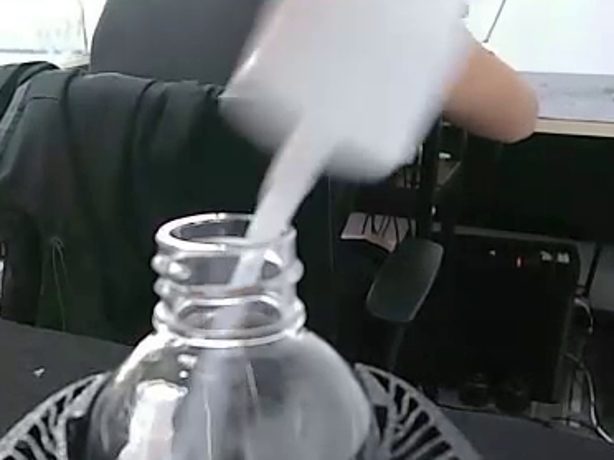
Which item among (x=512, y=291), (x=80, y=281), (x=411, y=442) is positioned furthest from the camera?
(x=512, y=291)

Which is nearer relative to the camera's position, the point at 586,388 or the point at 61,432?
the point at 61,432

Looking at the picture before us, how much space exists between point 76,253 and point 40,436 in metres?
0.638

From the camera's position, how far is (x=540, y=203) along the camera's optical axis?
70.22 inches

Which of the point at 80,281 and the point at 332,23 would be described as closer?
the point at 332,23

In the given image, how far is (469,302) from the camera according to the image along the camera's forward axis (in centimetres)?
174.6

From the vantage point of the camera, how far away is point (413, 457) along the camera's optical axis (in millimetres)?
105

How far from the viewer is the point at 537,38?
6.054 ft

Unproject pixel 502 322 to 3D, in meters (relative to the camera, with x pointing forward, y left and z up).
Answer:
(1.735, -0.442, -0.211)

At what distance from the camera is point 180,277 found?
4.23 inches

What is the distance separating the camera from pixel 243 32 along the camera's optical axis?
2.340 feet

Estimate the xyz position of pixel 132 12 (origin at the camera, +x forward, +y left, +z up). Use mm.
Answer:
(750, 175, 219)

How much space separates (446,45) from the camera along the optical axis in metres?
0.117

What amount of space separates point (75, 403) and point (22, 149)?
0.609 m

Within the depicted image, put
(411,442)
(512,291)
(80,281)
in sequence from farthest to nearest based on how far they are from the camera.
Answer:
1. (512,291)
2. (80,281)
3. (411,442)

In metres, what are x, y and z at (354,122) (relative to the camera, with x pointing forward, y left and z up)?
(0.119, -0.007, 0.017)

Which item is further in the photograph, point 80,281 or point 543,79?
point 543,79

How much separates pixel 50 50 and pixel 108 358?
2.251 metres

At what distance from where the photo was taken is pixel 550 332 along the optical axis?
1.704m

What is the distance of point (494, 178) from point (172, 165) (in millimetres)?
1234

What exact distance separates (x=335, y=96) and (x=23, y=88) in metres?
0.651

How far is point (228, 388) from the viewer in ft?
0.351

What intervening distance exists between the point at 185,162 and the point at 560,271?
3.924 feet
